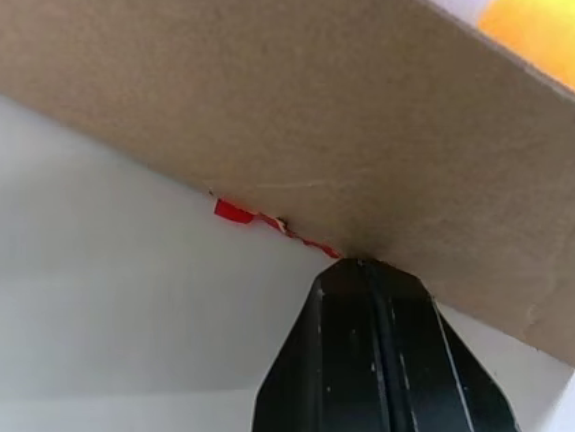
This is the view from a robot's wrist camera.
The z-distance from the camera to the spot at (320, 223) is 89 millimeters.
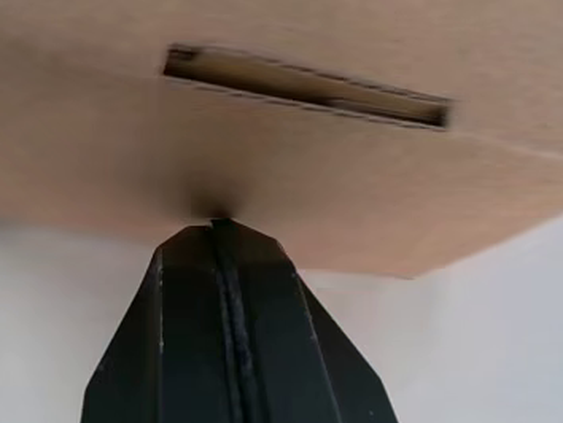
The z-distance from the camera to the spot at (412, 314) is 128 millimeters.
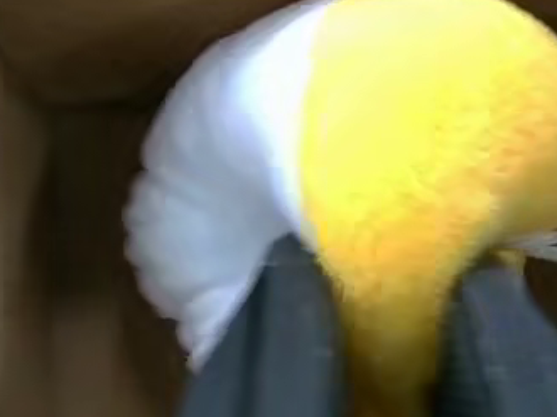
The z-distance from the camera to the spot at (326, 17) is 79 millimeters.
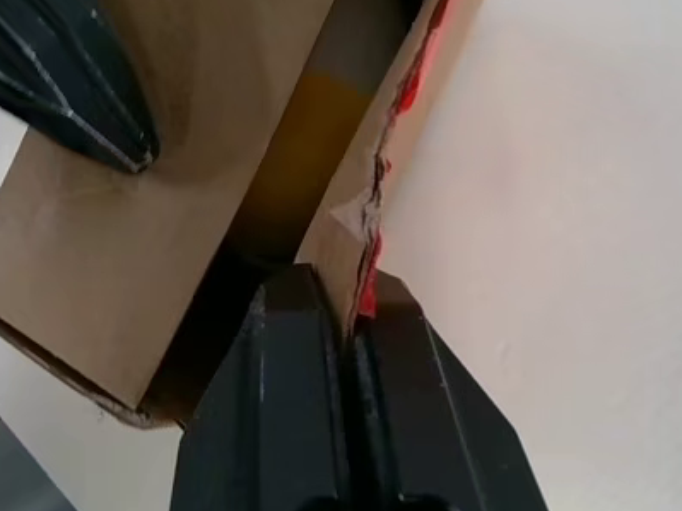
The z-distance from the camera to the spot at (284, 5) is 121 millimeters.
